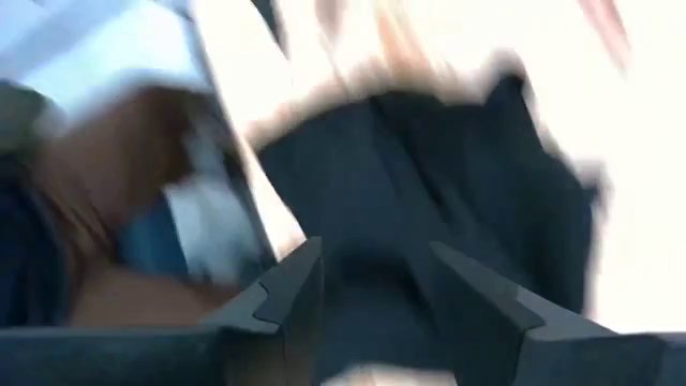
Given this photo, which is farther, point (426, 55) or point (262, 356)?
point (426, 55)

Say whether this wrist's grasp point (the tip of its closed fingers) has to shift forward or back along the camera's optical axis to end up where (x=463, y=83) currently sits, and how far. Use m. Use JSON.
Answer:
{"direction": "forward", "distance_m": 0.211}

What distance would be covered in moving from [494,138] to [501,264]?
107mm

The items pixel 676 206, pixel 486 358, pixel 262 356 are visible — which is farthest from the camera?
pixel 676 206

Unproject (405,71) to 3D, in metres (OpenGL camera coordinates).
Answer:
(0.061, 0.121, -0.338)

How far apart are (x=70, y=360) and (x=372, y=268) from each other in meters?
0.259

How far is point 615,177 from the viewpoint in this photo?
279mm

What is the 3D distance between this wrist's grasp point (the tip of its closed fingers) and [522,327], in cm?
5.4

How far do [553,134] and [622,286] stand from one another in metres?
0.132

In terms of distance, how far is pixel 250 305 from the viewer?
0.210ft

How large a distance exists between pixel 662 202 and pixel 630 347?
31.3 centimetres

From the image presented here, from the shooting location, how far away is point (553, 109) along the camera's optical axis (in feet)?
0.972

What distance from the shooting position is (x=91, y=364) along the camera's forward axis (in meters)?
0.035

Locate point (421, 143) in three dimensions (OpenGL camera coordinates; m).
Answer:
(0.069, 0.046, -0.305)

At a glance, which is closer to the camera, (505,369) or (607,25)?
(505,369)

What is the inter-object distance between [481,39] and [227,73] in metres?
0.273

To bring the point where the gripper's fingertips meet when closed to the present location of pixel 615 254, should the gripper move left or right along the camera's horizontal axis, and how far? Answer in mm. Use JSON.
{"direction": "right", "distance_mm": 205}

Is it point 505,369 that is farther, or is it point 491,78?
point 491,78

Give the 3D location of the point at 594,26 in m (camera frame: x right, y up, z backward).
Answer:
(0.212, 0.143, -0.290)

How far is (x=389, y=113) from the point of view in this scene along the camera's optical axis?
1.053ft

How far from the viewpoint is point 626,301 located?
264 millimetres

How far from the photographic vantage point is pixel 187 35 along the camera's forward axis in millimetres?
417

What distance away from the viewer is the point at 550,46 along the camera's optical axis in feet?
0.982

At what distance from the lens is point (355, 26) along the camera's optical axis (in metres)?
0.357

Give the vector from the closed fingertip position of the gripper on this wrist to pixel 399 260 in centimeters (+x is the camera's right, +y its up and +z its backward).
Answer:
(3.5, -3.4, -17.1)

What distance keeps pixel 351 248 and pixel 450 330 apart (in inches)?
8.00

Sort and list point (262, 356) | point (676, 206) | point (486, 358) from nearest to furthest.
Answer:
point (262, 356) < point (486, 358) < point (676, 206)
